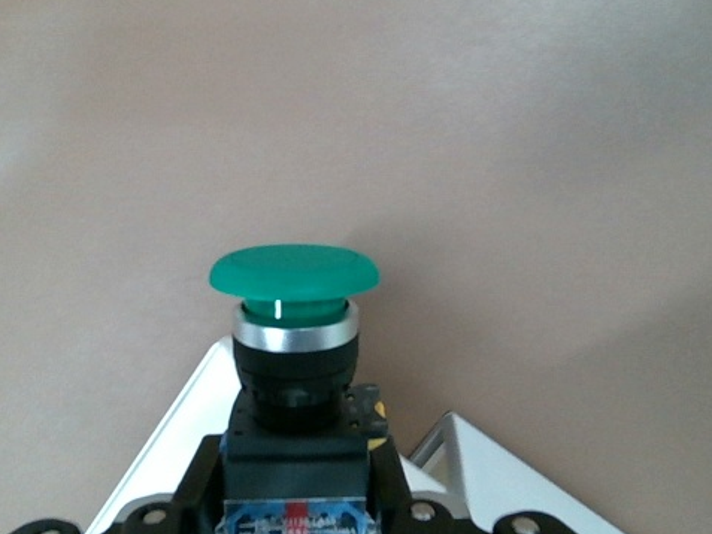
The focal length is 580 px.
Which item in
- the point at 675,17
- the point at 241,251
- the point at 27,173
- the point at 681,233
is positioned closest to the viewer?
the point at 241,251

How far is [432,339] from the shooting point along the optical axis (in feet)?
1.28

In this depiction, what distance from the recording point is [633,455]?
393mm

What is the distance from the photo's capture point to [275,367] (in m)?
0.13

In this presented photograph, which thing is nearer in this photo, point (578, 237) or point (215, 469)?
point (215, 469)

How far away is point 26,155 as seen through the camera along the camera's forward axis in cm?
38.9

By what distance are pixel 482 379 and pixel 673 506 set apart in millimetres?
156

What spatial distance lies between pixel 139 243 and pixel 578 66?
12.00 inches

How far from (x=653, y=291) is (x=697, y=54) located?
143 mm

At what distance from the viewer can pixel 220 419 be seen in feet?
1.03

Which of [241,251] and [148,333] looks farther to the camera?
[148,333]

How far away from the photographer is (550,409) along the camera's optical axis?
392 millimetres

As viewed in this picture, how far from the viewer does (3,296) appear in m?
0.41

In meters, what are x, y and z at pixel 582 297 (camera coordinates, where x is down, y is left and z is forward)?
(0.020, -0.145, 0.374)

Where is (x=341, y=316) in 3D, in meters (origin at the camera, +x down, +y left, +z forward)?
(0.011, 0.003, 0.131)

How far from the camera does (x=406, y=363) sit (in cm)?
39.5

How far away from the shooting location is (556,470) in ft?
1.31

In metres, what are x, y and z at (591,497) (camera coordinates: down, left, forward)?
(0.158, -0.161, 0.402)

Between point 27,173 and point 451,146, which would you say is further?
point 27,173

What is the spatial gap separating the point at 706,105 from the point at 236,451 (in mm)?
345

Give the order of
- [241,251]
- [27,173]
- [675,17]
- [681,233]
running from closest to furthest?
[241,251]
[675,17]
[681,233]
[27,173]

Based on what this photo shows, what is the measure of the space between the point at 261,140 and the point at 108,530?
0.29 metres
